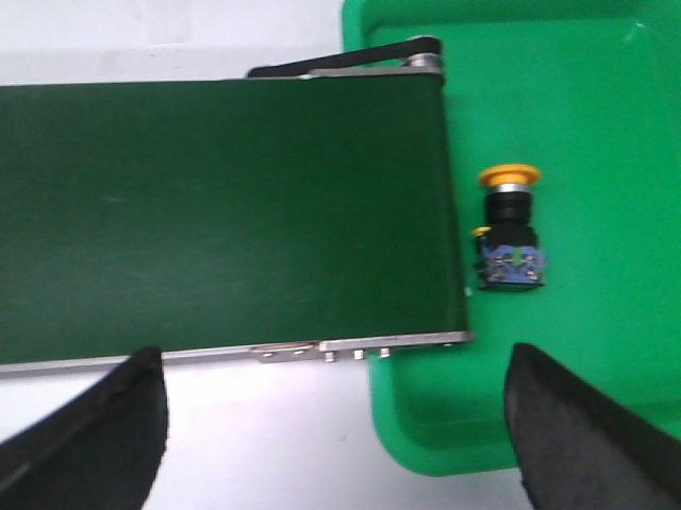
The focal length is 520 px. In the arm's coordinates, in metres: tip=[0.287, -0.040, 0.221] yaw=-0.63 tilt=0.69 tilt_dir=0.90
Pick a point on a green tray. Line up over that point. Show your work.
Green tray: at (564, 87)
Going straight down, the gripper lands at: (339, 410)
Gap right in the image ≈ 0.171 m
Gap up in the image ≈ 0.225 m
Image right, in the arm's axes = (cos(yaw), sin(yaw)) = (cos(-0.63), sin(-0.63)) = (0.808, -0.589)
Image up, in the arm's axes = (-sin(yaw), cos(yaw)) = (0.589, 0.808)
Move = gap right * image right + gap up * image up = 0.171 * (0.808, -0.589) + 0.225 * (0.589, 0.808) = (0.271, 0.081) m
Target = tip + move = (0.287, -0.040) + (0.271, 0.081) = (0.558, 0.041) m
Distance to move = sqrt(0.271^2 + 0.081^2) = 0.283 m
Already lined up (within 0.02 m)? 0.283 >= 0.02, so no
